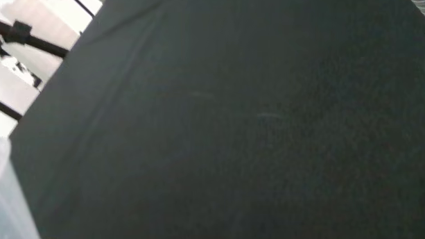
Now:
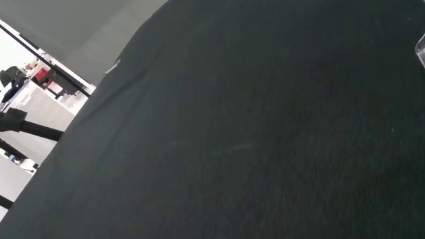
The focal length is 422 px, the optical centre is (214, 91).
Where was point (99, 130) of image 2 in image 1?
[111, 59]
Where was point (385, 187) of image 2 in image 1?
[396, 181]
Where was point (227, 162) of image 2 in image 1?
[252, 127]
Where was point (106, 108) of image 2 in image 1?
[116, 36]
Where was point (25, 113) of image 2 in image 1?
[30, 28]
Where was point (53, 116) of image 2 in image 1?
[40, 17]
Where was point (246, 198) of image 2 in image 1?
[271, 164]
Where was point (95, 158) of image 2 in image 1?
[110, 88]
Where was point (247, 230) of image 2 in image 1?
[273, 192]
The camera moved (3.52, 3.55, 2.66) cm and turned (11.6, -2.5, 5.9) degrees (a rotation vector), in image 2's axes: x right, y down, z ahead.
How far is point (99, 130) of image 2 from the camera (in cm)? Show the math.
Match in image 1: (111, 59)
Lens distortion: small
Corrected for the turn = (111, 59) rotated by (-11.6, 2.5, -5.9) degrees = (131, 154)
Disparity in x = 131 − 99 = 32 px
Pixels from centre = 131 − 214 = -83 px
Depth = (focal length × move right − pixels from centre × move ahead) / disparity = (422 × 3.52 − (-83) × 2.66) / 32 = (1485.44 − (-220.78)) / 32 = 1706.22 / 32 = 53.3 cm
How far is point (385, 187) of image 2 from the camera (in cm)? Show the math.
Match in image 1: (396, 181)
Lens distortion: small
Corrected for the turn = (396, 181) rotated by (-11.6, 2.5, -5.9) degrees = (444, 256)
Disparity in y = 256 − 187 = 69 px
Pixels from centre = 256 − 91 = 165 px
Depth = (focal length × move down − pixels from centre × move ahead) / disparity = (422 × 3.55 − 165 × 2.66) / 69 = (1498.1 − 438.9) / 69 = 1059.2 / 69 = 15.4 cm
